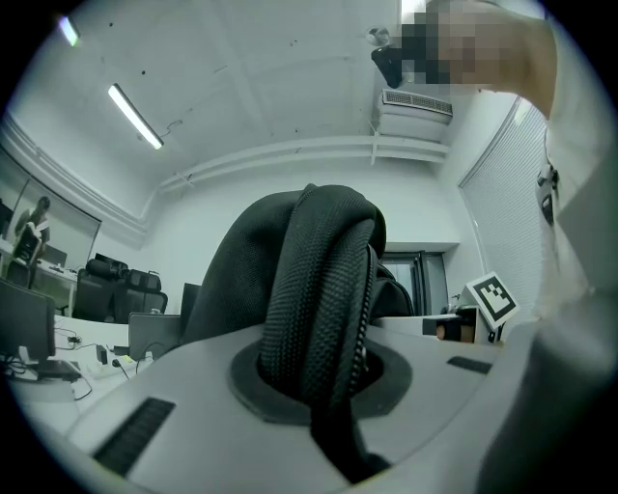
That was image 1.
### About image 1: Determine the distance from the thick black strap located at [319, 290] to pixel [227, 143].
That's roughly 2.83 metres.

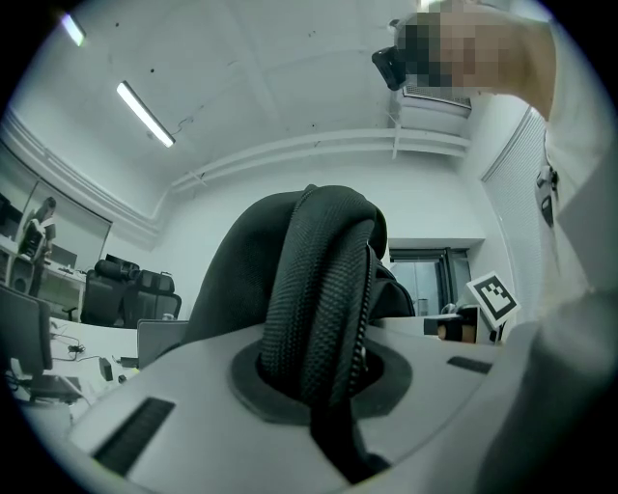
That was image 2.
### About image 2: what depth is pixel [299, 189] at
I'd say 1.76 metres.

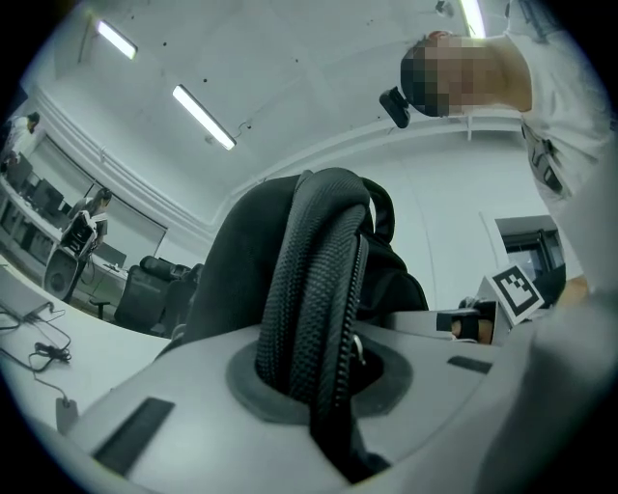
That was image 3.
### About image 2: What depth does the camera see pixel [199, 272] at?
Roughly 1.67 metres from the viewpoint.

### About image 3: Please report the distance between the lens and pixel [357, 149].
Approximately 1.50 metres.

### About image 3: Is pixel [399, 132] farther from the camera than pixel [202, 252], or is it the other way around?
Pixel [202, 252], by depth.

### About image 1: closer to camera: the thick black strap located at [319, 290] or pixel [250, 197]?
That's the thick black strap located at [319, 290].

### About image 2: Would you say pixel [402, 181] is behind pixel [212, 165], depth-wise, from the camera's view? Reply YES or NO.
NO

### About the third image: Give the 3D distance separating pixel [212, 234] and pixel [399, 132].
Somewhere around 3.35 metres.

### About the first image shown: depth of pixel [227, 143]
The depth is 1.89 metres.

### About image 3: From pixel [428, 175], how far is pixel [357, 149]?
Somewhere around 0.85 metres.

